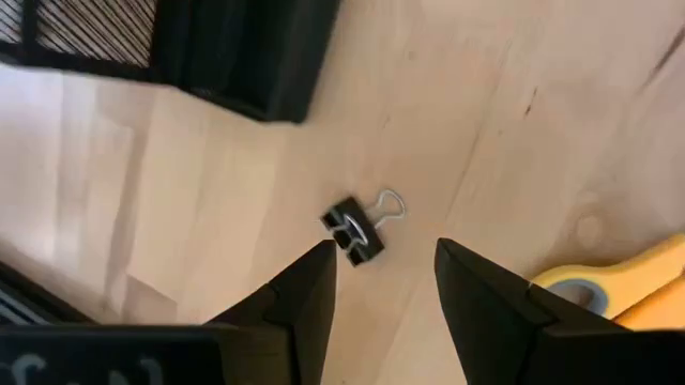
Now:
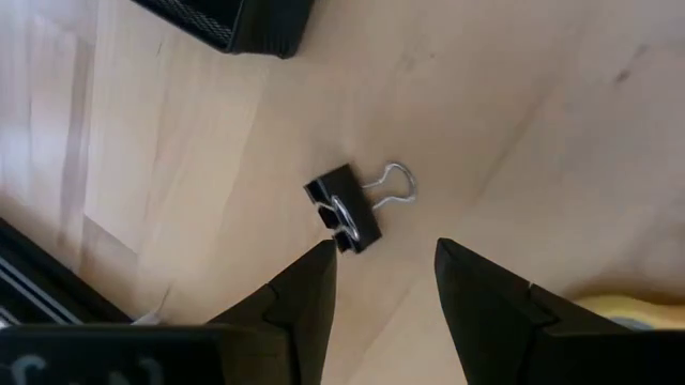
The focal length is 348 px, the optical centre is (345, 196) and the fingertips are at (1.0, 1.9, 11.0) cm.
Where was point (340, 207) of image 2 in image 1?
[352, 222]
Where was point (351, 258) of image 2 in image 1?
[362, 271]
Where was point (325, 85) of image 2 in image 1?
[330, 140]
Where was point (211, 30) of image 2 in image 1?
[249, 110]
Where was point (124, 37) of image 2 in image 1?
[172, 126]
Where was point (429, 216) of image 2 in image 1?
[419, 227]
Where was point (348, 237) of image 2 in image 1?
[359, 253]
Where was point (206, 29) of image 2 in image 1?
[244, 110]
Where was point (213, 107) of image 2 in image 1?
[244, 167]
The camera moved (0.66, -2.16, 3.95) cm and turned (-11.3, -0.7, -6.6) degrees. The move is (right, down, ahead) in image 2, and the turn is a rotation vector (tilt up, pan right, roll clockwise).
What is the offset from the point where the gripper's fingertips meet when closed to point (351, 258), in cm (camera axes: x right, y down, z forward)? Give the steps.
Match in image 1: (362, 271)
Lens distortion: small
Corrected for the turn = (362, 271) rotated by (11.3, 0.7, 6.6) degrees = (361, 203)
Disparity in y = 203 - 258 = -55 px
Pixels from centre = 203 - 196 = 7 px
Depth = (focal length * move down - pixels from centre * move ahead) / disparity = (348 * (-2.16) - 7 * 3.95) / (-55) = (-751.68 - 27.65) / (-55) = -779.33 / (-55) = 14.2 cm
Right of the camera = (x - centre x) * depth / focal length = (351 - 345) * 14.2 / 348 = 0.2 cm
Down from the camera = (y - centre y) * depth / focal length = (258 - 196) * 14.2 / 348 = 2.5 cm
From the fingertips = (right, down, depth) - fingertips = (0.2, 2.5, 14.2) - (1.0, 1.9, 11.0) = (-0.8, 0.6, 3.2) cm
Would the fingertips close on that exact spot? no
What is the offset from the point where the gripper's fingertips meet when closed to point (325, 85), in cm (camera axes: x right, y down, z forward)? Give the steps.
Match in image 1: (330, 140)
Lens distortion: small, but the parallax is too slight for a reliable depth
Depth ≈ 12.9 cm
Right of the camera = (x - centre x) * depth / focal length = (325 - 345) * 12.9 / 348 = -0.7 cm
Down from the camera = (y - centre y) * depth / focal length = (85 - 196) * 12.9 / 348 = -4.1 cm
From the fingertips = (right, down, depth) - fingertips = (-0.7, -4.1, 12.9) - (1.0, 1.9, 11.0) = (-1.7, -6.0, 1.9) cm
Would the fingertips close on that exact spot? no
